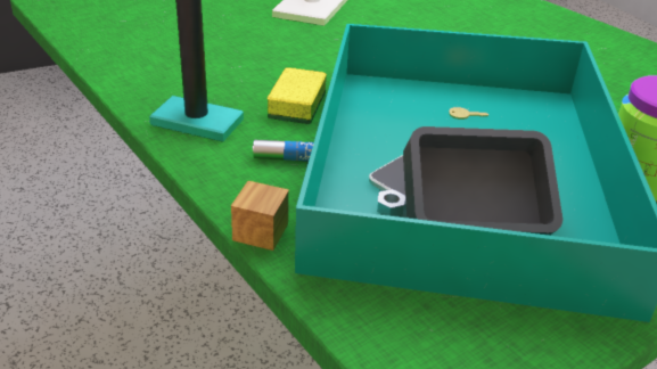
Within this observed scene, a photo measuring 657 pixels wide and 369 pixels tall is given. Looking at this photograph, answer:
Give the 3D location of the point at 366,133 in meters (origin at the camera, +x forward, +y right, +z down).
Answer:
(0.827, 0.044, -0.060)

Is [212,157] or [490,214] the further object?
[212,157]

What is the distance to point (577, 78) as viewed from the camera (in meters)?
0.898

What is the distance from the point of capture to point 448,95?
2.993ft

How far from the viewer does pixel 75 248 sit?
1.954 m

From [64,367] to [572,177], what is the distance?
51.37 inches

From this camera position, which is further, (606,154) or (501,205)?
(606,154)

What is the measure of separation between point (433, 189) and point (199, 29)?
309 mm

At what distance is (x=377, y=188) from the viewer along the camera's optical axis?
2.427 ft

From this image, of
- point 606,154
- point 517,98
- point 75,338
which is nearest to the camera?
point 606,154

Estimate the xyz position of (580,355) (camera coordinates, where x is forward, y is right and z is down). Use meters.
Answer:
(0.576, 0.198, 0.135)

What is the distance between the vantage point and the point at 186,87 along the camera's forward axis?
2.602 ft

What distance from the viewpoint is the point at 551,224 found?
2.140ft

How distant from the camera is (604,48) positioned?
1.054 meters

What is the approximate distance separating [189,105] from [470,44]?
0.370 meters

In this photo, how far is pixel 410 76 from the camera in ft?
3.086

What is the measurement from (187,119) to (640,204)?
48.5 centimetres
